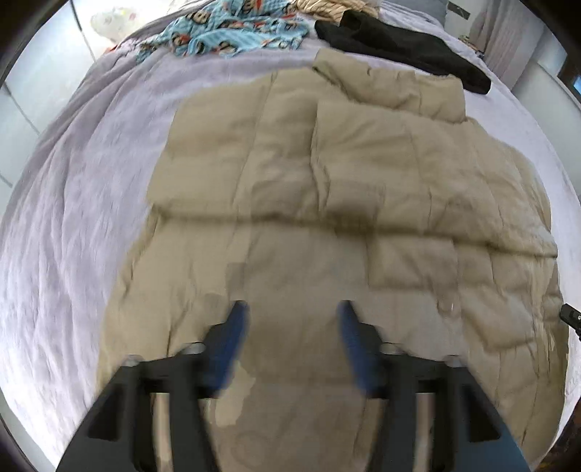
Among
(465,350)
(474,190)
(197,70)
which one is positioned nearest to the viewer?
(465,350)

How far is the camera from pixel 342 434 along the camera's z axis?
11.5 centimetres

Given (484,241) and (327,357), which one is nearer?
(327,357)

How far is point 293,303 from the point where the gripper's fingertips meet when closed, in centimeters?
2.3

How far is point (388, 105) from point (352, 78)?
61 millimetres

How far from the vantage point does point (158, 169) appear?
178mm

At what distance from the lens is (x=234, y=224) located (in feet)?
0.583

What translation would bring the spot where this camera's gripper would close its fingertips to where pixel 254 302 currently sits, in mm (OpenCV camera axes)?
(-26, 3, 22)

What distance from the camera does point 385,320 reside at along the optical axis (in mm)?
149

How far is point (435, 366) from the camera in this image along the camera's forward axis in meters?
0.064

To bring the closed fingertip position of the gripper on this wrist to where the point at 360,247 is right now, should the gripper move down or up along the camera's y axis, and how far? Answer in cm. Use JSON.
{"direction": "up", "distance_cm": 3.6}

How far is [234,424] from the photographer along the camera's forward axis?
0.119 meters

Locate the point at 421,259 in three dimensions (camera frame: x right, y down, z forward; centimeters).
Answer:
(11.3, 0.9, 17.2)

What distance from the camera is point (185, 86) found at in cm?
27.9

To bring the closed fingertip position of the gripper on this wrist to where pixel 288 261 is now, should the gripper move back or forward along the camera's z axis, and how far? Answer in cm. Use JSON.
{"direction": "forward", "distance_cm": 3.6}

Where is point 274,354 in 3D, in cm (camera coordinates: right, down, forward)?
(-1.2, 7.1, 13.9)

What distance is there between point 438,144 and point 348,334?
0.229 meters

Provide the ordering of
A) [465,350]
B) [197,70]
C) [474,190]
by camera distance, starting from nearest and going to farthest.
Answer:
[465,350] → [474,190] → [197,70]

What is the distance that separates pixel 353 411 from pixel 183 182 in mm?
225

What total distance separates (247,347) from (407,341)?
4.62 inches

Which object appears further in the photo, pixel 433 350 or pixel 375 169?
pixel 375 169

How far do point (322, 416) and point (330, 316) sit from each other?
0.074 metres

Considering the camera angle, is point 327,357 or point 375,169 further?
point 375,169

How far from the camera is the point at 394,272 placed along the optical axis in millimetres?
167

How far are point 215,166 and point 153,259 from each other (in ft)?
0.315

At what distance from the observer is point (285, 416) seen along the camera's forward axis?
0.400 ft

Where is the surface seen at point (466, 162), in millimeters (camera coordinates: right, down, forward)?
(198, -99, 185)
